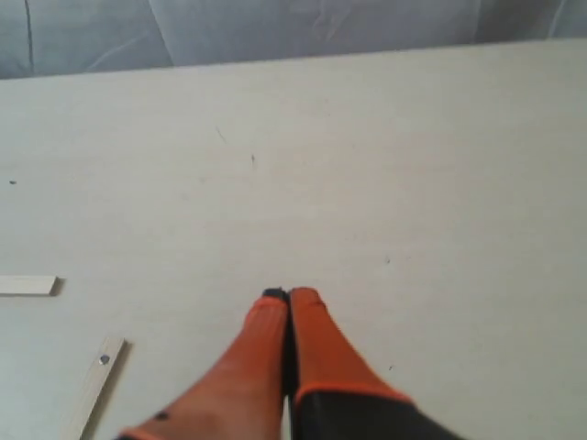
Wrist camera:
Is the holed stick at <93, 386> at a distance of less than 0.2 m from the tips of the gripper fingers? True or false? -> False.
